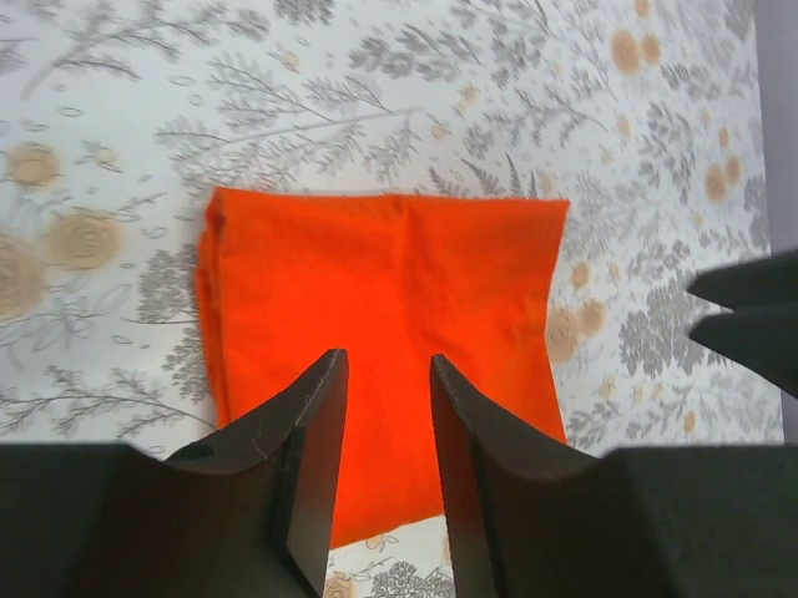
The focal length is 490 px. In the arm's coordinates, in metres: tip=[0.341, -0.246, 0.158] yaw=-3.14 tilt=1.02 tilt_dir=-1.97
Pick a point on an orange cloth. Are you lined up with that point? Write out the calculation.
Orange cloth: at (394, 279)
Where the gripper would land if lowered straight down: (264, 343)
Offset right in the image ≈ 0.079 m
Offset up in the image ≈ 0.036 m
Image right, in the arm's axes = (cos(yaw), sin(yaw)) = (cos(-3.14), sin(-3.14)) = (-1.000, -0.002)
Image up, in the arm's axes = (-sin(yaw), cos(yaw)) = (0.002, -1.000)
Move = offset right × image right + offset up × image up = 0.079 × (-1.000, -0.002) + 0.036 × (0.002, -1.000) = (-0.079, -0.036) m
Goal = tip + move = (0.341, -0.246) + (-0.079, -0.036) = (0.262, -0.282) m
Distance to move = √((-0.079)² + (-0.036)²) = 0.087 m
Lined up (within 0.02 m)? 0.087 ≥ 0.02, so no
